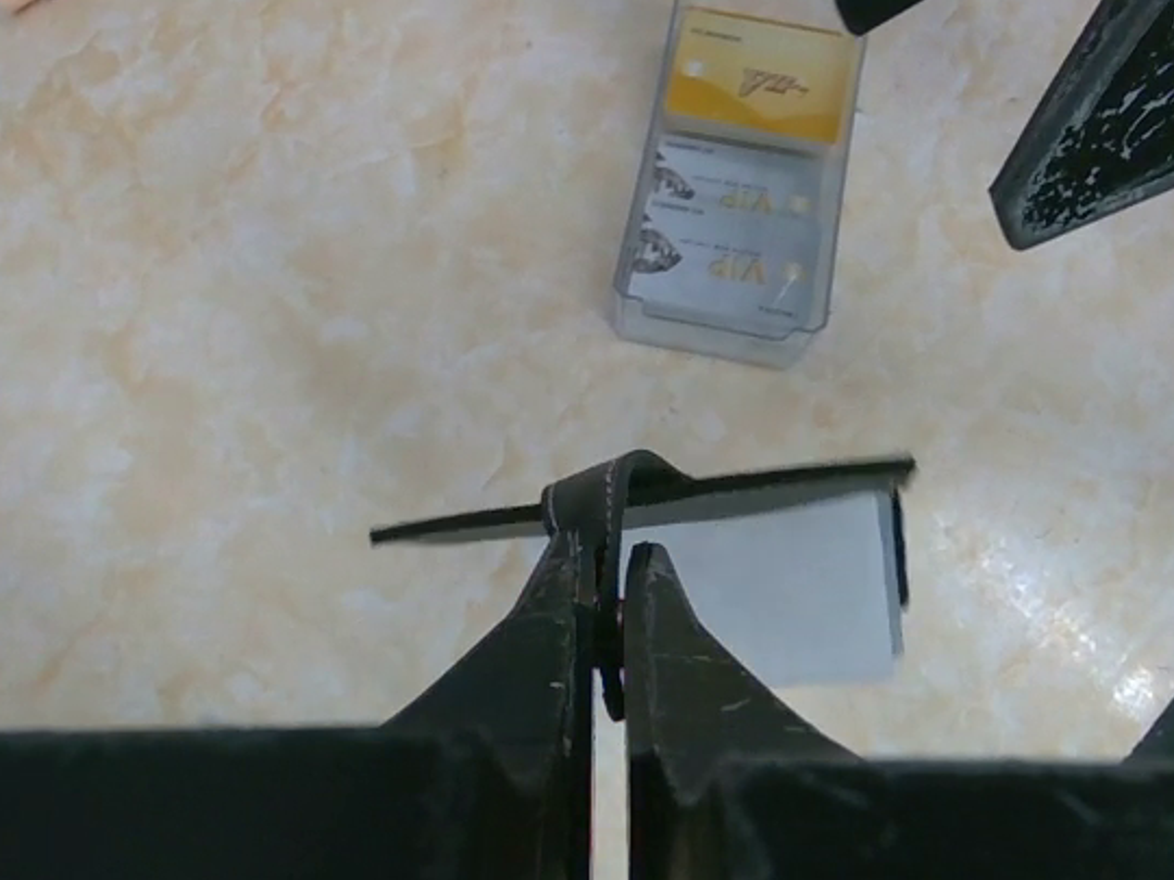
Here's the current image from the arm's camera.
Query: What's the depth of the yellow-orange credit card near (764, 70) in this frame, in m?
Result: about 0.463 m
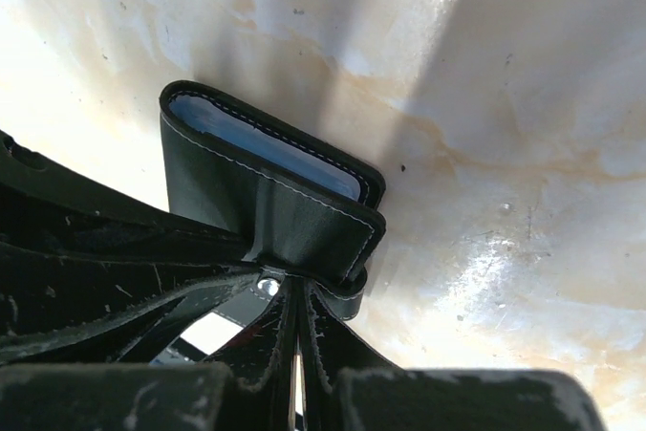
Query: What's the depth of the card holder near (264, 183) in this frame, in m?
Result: about 0.125 m
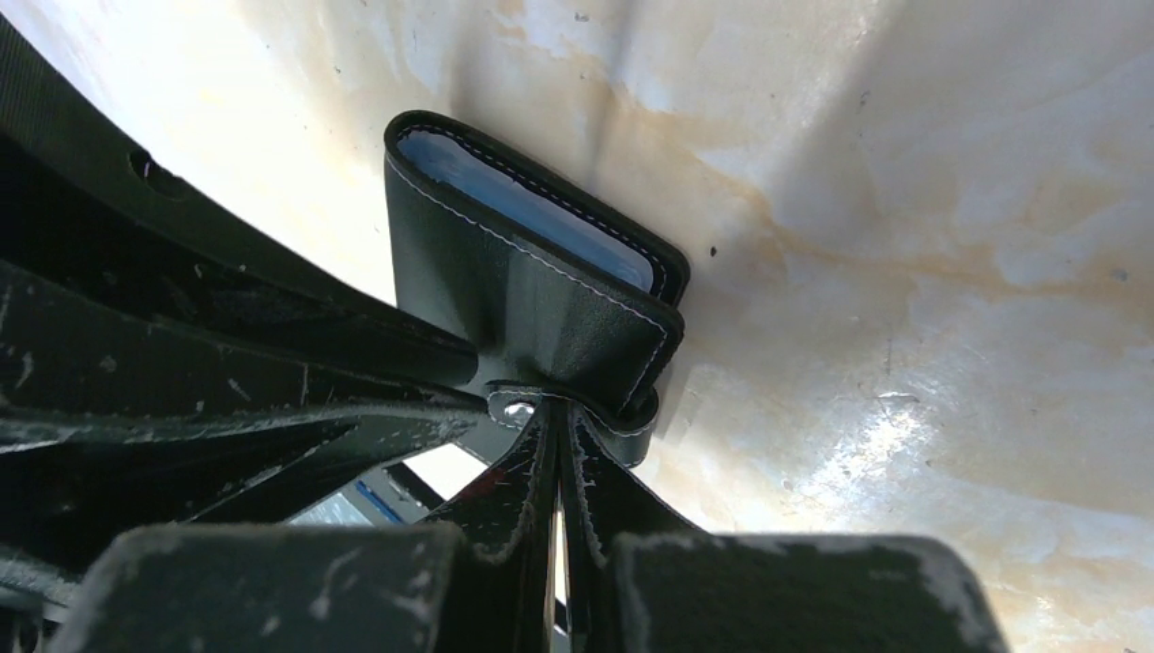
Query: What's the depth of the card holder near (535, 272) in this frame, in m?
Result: about 0.125 m
